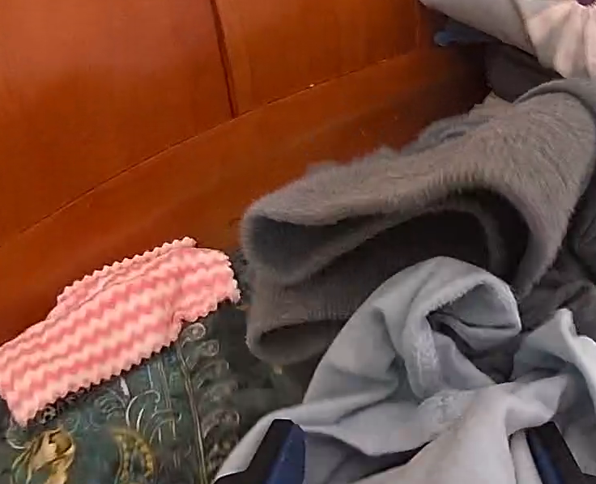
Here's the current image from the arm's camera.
Query: Depth order question: does the surface at x=159, y=150 come after the wooden headboard located at x=74, y=11 going away from the camera? (yes/no)
Result: yes
Query: Tell me how far into the scene the surface at x=201, y=396 sits, measured from the camera. Use a full sentence.
Result: The surface at x=201, y=396 sits 294 mm from the camera.
Query: Estimate depth: the pink zigzag cloth located at x=115, y=327. Use a full sentence.
Result: The image puts the pink zigzag cloth located at x=115, y=327 at a depth of 325 mm.
Query: How much distance lies between the wooden headboard located at x=74, y=11 and the surface at x=176, y=371, point to point? Use a full sentence.
Result: The Euclidean distance from the wooden headboard located at x=74, y=11 to the surface at x=176, y=371 measures 266 mm.
Query: How far does the surface at x=169, y=159 sit from the pink zigzag cloth located at x=115, y=327? Use a full sentence.
Result: In the real scene, the pink zigzag cloth located at x=115, y=327 and the surface at x=169, y=159 are separated by 139 mm, point to point.
Query: Camera-wise, the surface at x=166, y=370 or the surface at x=527, y=191, which is closer? Use a full sentence.
Result: Looking at the surface at x=166, y=370 and the surface at x=527, y=191, the camera sits closer to the surface at x=527, y=191.
Query: Is the surface at x=176, y=371 or is the surface at x=169, y=159 the farther one from the camera? Use a full sentence.
Result: Comparing the surface at x=176, y=371 with the surface at x=169, y=159, the object at greater depth is the surface at x=169, y=159.
